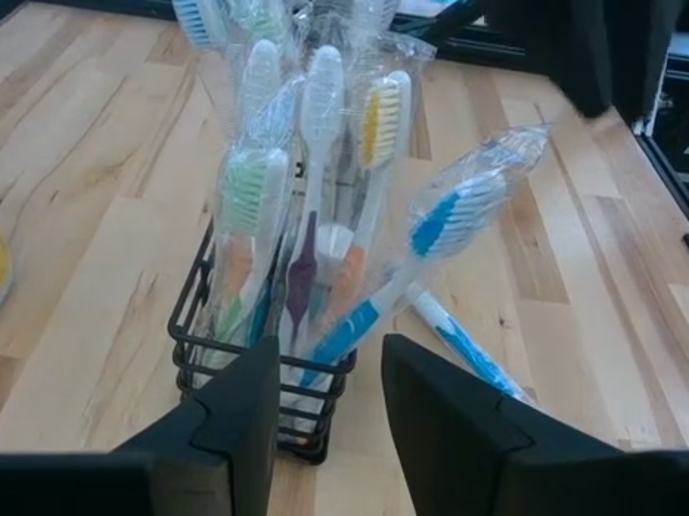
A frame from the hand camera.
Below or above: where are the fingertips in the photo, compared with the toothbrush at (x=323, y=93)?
Below
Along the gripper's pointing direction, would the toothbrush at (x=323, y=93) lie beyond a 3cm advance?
Yes
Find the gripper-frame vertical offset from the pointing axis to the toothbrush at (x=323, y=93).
Up: 5.6cm
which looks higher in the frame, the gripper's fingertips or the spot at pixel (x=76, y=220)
The spot at pixel (x=76, y=220)
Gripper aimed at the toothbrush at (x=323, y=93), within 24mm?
No
